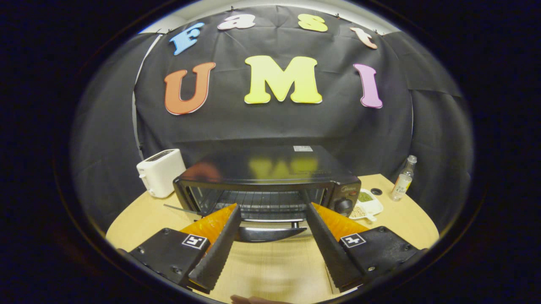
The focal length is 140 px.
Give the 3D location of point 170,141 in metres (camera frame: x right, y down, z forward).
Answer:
(-0.545, -0.080, 0.556)

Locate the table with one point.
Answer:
[405, 219]

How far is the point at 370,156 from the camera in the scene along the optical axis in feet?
2.05

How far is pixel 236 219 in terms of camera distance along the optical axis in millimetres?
121

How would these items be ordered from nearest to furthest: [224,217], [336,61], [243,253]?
[224,217]
[243,253]
[336,61]

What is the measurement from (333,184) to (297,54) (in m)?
0.69

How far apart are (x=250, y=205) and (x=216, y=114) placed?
1.527 ft

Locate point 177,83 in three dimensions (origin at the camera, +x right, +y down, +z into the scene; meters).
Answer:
(-0.505, -0.427, 0.470)

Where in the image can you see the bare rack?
(270, 203)

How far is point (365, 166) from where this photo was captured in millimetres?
646

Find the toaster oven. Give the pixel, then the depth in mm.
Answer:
(270, 186), 196 mm

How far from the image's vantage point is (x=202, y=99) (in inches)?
20.51

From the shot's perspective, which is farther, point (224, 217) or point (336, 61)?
point (336, 61)

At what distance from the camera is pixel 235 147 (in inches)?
23.15

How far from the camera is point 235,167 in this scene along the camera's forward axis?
0.26 metres

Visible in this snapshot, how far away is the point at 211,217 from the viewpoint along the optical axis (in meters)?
0.11

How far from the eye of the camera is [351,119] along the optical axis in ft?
1.84

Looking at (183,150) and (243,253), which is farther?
(183,150)

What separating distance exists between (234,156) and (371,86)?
75.2 centimetres

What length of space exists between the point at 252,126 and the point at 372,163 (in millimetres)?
702
